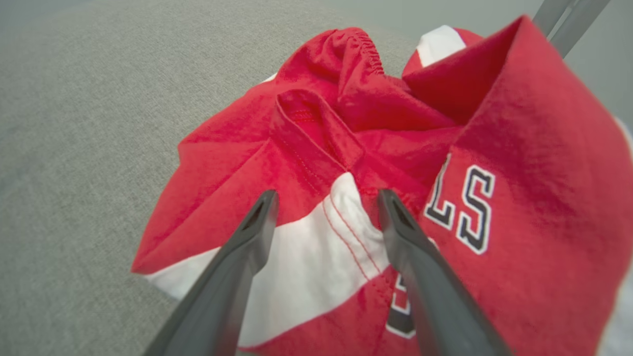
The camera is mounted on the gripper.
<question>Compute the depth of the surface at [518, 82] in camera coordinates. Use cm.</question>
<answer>7.7</answer>
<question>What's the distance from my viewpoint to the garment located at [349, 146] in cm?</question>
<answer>11.7</answer>
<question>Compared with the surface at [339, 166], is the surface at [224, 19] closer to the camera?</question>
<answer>Nope.</answer>
